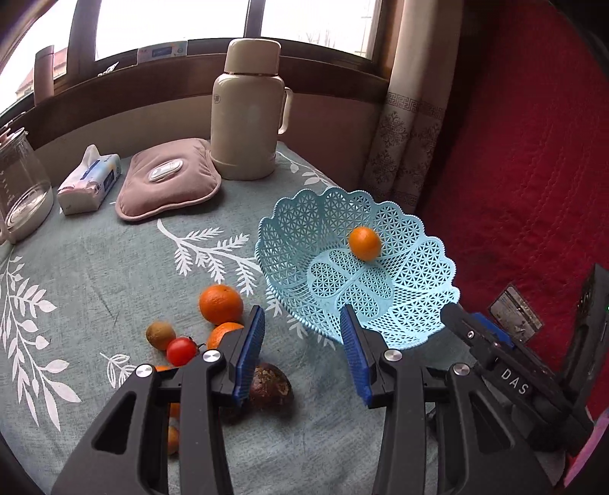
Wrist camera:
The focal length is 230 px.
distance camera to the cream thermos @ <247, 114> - 31.5 cm
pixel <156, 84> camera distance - 36.7 cm
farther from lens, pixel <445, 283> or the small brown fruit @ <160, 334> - pixel <445, 283>
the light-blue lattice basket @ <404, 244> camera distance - 28.9 cm
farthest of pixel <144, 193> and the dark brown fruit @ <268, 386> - pixel <144, 193>
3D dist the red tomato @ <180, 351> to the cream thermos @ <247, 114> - 33.4 cm
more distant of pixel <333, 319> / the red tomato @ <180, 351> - pixel <333, 319>
